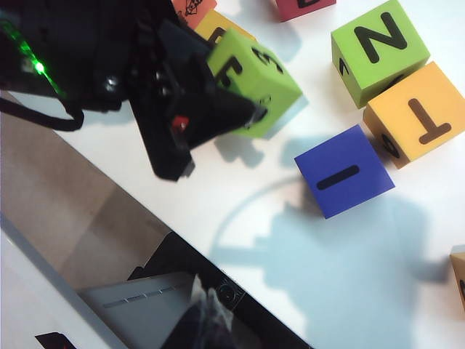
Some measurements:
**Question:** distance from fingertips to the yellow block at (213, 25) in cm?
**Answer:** Approximately 24.2 cm.

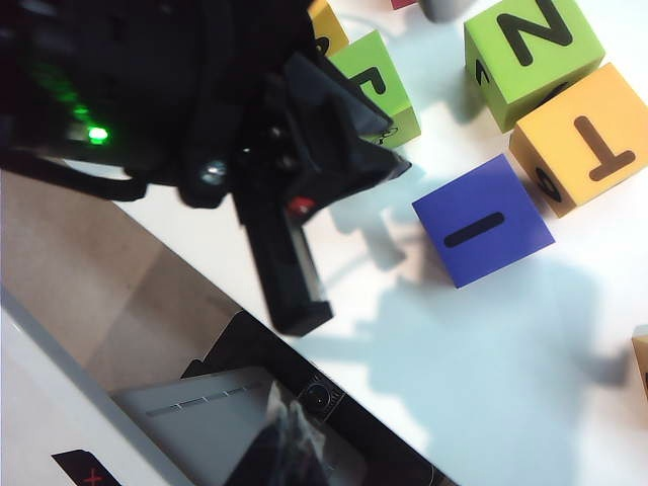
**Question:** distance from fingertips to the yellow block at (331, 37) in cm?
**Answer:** Approximately 24.2 cm.

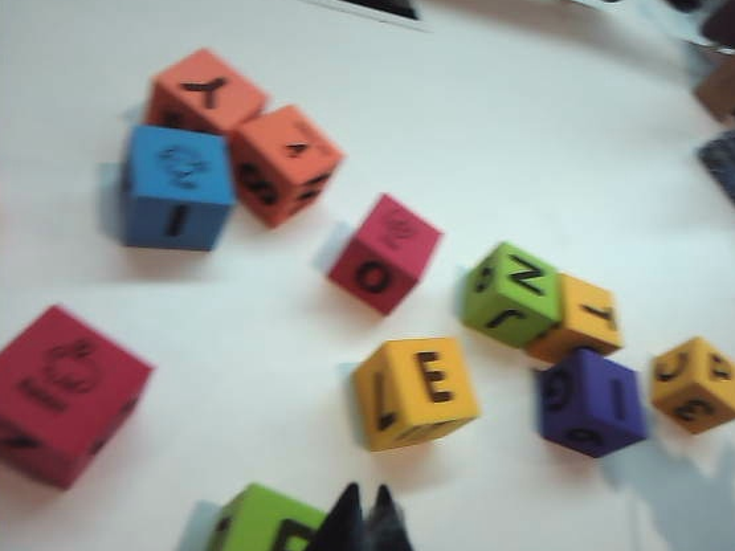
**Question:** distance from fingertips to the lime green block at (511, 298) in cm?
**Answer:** Approximately 32.6 cm.

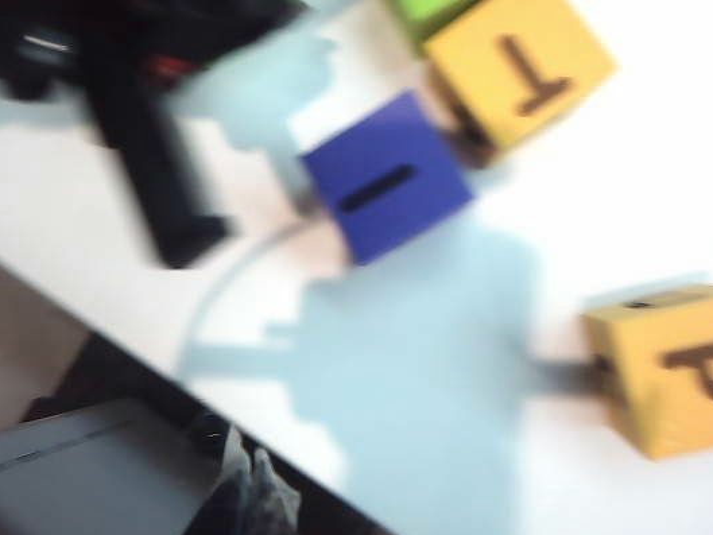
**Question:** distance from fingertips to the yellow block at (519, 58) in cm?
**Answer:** Approximately 18.8 cm.

